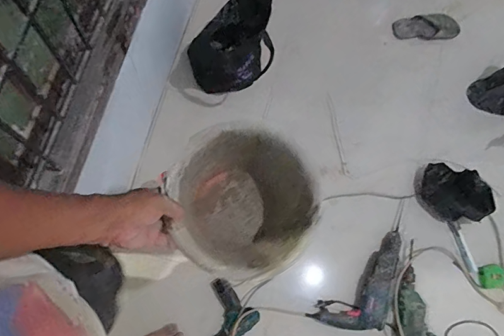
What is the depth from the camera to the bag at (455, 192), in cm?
138.9
